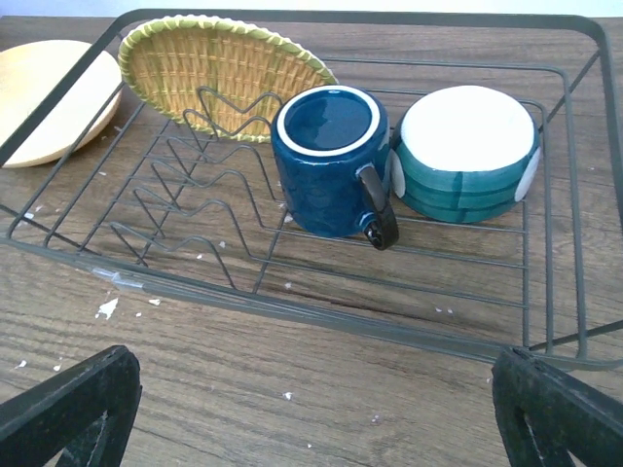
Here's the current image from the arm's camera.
Input: Before grasping the dark blue handled mug, what lateral and vertical alignment move is needed, in centimetres? Leave out the unit. Count left and up as positive.
Output: -0.7, +1.0
Input: For alignment with the woven yellow round plate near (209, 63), is a left correction of the hand required?
Output: Yes.
Input: How far away does the woven yellow round plate sit from the point where this was shot, in centimetres? Leave out the unit.
Output: 29.5
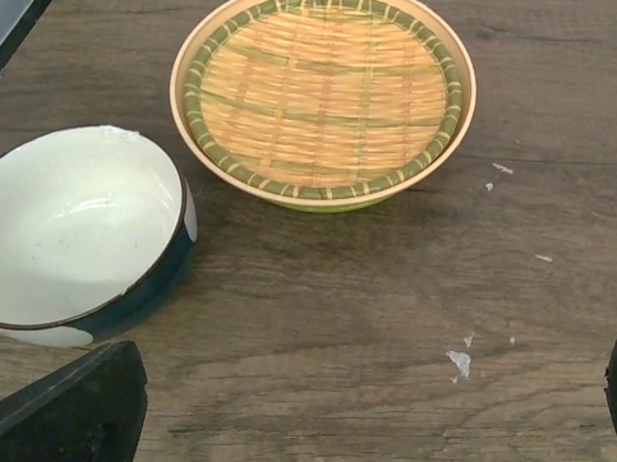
Input: For alignment with the plate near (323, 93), is a left correction of the hand required?
Output: Yes.
Input: How far away does the cup sit from the point where this was shot, in centimetres? Leave out the unit.
Output: 28.9
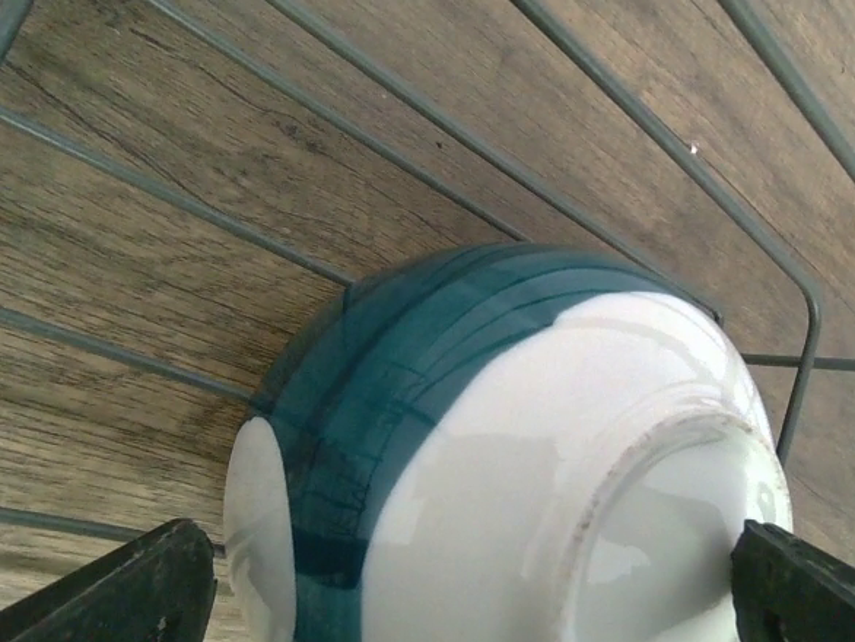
Input: How far away does the small blue-and-white cup sit from the point where this was shot, in centimetres? Leave out the unit.
Output: 7.5
